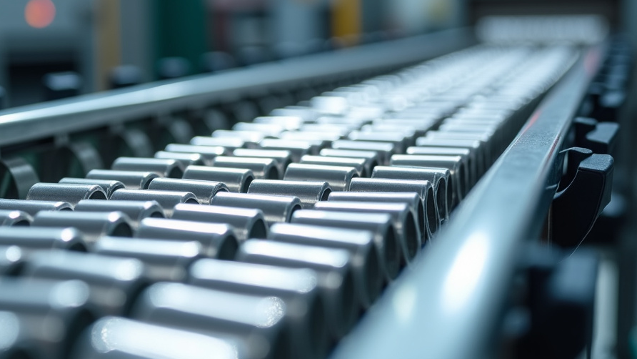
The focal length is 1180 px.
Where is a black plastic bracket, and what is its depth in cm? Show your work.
Location: (580, 195)
Edges: (563, 246), (595, 154)
Apparent size = √((595 - 563)² + (246 - 154)²) = 97 px
Real size ≈ 6.5 cm
Distance = focal length · real size / apparent size = 1180 · 6.5 / 97 = 79.1 cm
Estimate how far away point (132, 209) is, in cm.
68.5
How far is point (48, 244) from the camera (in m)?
0.620
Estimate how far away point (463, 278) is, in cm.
51.0
